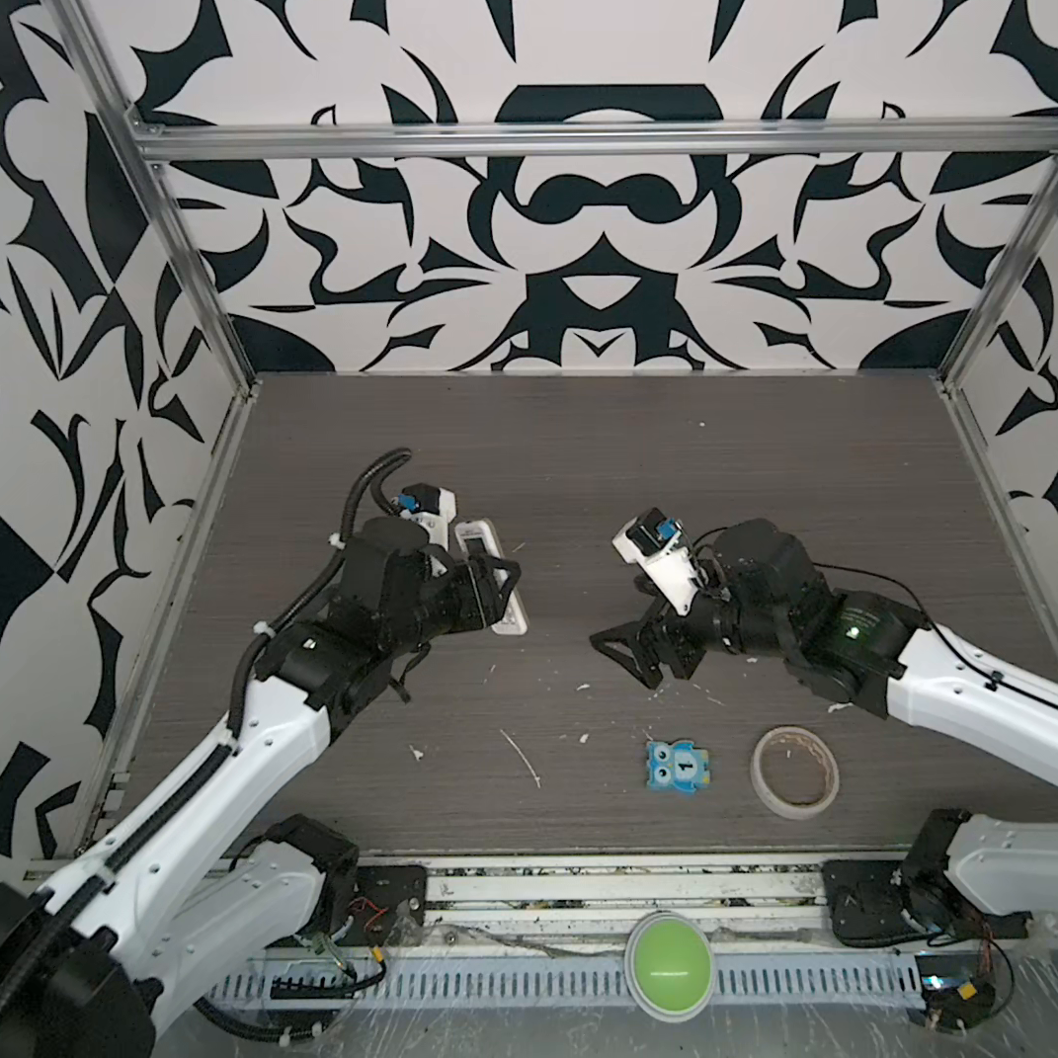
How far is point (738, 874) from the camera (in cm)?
78.4
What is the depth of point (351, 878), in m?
0.672
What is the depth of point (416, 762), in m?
0.848
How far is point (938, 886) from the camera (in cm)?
65.2
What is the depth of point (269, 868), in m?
0.610
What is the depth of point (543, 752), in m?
0.857
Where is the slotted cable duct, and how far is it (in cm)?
(879, 979), 71.9 cm
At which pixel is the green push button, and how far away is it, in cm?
(677, 949), 71.5 cm
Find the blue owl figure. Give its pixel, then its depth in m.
(684, 765), 0.829 m
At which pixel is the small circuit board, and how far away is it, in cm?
(951, 981), 72.9 cm
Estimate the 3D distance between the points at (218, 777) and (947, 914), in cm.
61.4
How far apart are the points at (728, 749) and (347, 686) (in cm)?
47.9
